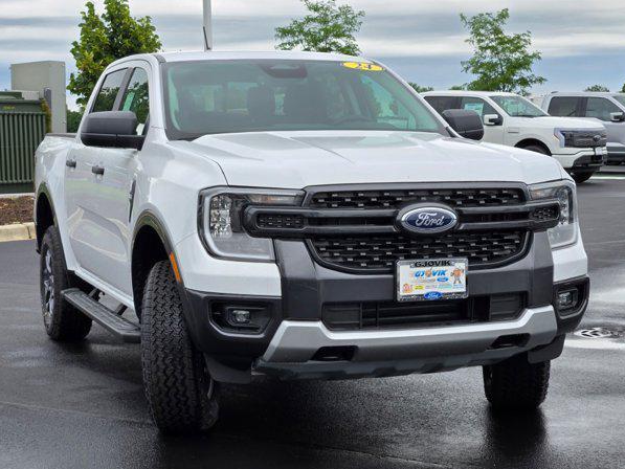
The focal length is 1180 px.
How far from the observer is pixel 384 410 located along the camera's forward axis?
244 inches

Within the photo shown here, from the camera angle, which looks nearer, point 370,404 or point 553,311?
point 553,311

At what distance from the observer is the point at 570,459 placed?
5.25m

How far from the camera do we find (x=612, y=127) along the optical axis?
92.0 ft

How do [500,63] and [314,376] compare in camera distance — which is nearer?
[314,376]

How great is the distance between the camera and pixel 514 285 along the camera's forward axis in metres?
5.20

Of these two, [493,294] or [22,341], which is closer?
[493,294]

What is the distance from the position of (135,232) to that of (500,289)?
74.9 inches

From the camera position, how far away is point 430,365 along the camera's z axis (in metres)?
5.22

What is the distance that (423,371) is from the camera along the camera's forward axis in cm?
527

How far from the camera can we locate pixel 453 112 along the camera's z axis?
7.00m

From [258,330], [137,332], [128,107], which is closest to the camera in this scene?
[258,330]

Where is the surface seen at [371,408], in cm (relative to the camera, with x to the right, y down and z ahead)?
(31, 92, 625)

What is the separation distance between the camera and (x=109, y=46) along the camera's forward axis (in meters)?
33.5

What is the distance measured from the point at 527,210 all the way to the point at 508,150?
0.63 meters

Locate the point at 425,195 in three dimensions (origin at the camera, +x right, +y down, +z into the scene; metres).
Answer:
(0.49, -0.17, 5.11)

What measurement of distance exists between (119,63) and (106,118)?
1.68 metres

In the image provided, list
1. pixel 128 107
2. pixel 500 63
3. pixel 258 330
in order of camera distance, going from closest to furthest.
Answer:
pixel 258 330 < pixel 128 107 < pixel 500 63

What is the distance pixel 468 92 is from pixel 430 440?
20472 millimetres

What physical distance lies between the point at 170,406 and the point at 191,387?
6.0 inches

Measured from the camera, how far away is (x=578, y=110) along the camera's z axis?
92.1ft

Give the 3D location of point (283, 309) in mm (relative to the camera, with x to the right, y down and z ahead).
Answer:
(-122, 312, 4934)

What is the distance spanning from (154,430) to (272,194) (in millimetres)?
1534
